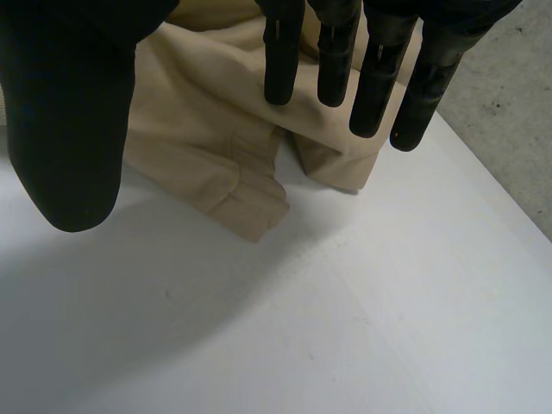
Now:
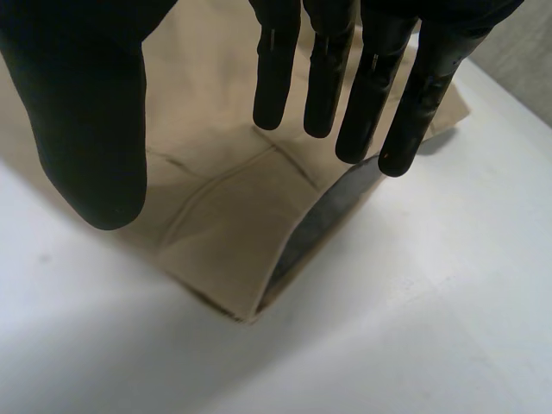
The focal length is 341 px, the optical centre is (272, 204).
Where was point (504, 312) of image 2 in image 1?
[385, 273]
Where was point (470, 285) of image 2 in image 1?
[358, 250]
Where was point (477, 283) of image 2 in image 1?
[364, 248]
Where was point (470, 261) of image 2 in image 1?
[359, 228]
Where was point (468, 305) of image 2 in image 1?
[355, 269]
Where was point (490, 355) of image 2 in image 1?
[370, 313]
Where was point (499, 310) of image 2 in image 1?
[381, 271]
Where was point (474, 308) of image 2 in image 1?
[360, 271]
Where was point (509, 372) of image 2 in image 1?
[385, 326]
